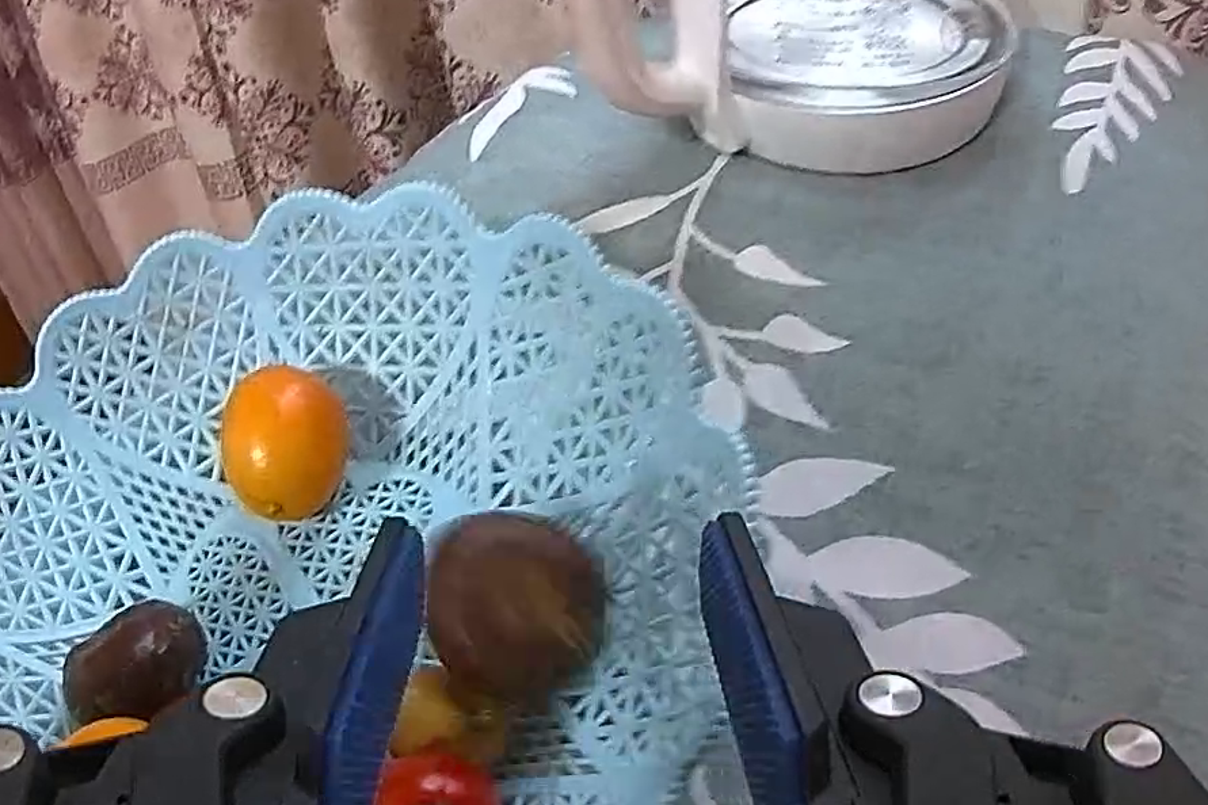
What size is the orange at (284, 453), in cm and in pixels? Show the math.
Physical size ≈ 4.1 cm
Edges: (284, 365), (284, 521)
Size in the image = 521 - 365 = 156 px
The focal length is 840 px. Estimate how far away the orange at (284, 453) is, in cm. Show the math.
Depth = focal length × physical size / size in the image = 840 × 4.1 / 156 = 22.1 cm
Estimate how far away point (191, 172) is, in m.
1.069
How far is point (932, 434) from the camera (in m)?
0.209
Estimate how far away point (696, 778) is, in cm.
16.0
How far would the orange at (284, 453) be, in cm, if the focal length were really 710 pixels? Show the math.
Depth = focal length × physical size / size in the image = 710 × 4.1 / 156 = 18.7 cm
